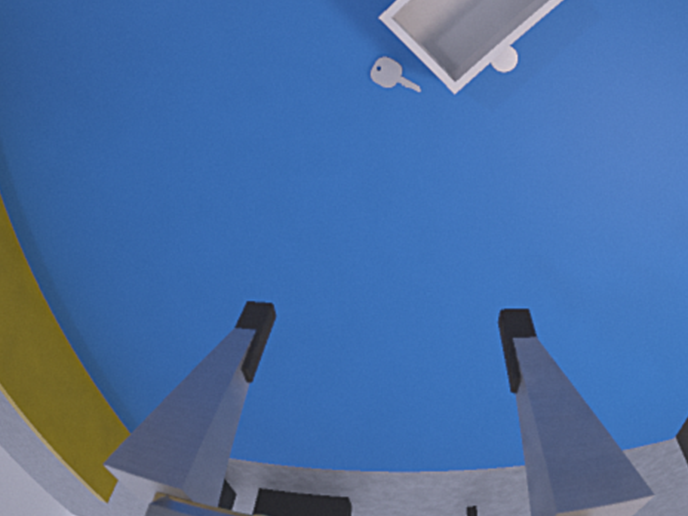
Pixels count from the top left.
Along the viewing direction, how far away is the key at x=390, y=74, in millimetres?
303

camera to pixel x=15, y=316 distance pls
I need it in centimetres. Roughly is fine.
48

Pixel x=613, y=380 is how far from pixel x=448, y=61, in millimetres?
444

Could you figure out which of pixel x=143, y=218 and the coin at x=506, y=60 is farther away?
pixel x=143, y=218

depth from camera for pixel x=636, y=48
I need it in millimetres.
250

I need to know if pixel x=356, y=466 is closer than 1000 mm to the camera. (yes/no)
Yes

